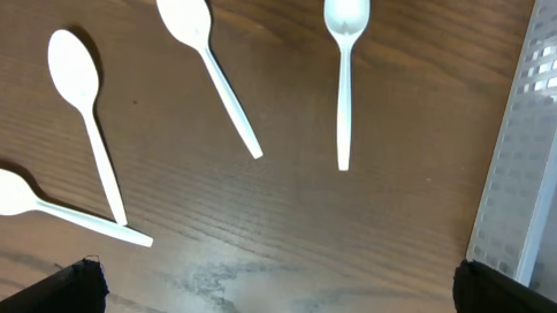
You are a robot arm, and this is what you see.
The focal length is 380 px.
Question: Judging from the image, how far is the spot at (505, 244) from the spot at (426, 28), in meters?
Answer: 0.182 metres

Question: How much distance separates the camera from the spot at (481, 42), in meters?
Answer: 0.314 metres

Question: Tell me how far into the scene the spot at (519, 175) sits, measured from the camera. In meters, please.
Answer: 0.278 metres

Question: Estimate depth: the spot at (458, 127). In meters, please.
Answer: 0.317 metres

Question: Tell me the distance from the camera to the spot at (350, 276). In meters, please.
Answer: 0.323 metres

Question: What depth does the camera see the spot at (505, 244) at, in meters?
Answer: 0.275 metres

